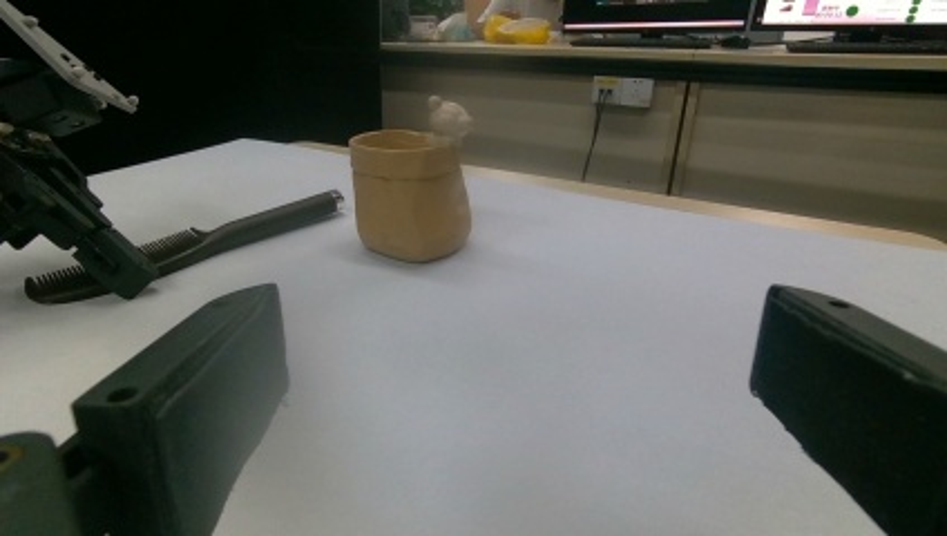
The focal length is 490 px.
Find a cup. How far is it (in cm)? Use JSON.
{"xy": [412, 195], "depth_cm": 31.7}
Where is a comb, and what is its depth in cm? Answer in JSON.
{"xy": [242, 228], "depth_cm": 36.5}
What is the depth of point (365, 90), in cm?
144.0
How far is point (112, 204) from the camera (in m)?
0.457
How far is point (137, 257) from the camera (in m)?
0.297
